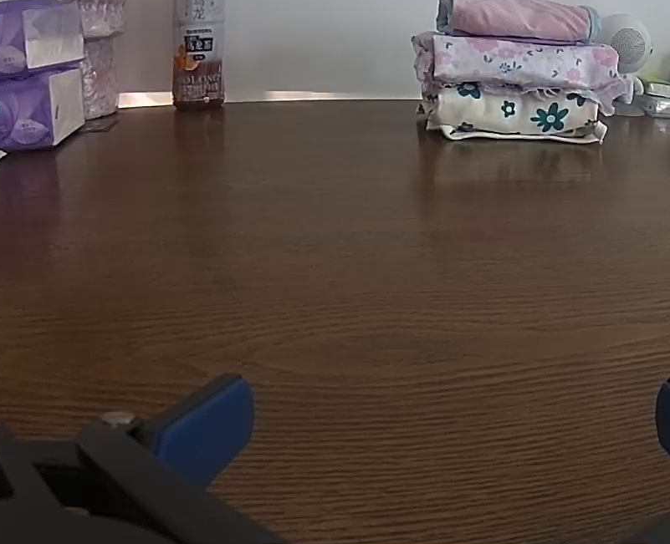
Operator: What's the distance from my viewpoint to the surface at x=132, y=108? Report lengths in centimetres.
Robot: ~74.0 cm
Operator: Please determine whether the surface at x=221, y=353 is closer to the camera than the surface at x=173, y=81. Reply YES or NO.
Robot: YES
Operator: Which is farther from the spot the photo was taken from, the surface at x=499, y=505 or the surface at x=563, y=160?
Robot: the surface at x=563, y=160
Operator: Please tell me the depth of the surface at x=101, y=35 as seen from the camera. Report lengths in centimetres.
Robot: ~63.5 cm
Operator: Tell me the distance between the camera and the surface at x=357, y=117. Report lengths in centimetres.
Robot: ~64.5 cm
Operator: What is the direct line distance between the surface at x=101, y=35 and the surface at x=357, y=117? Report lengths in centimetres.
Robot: ~31.1 cm
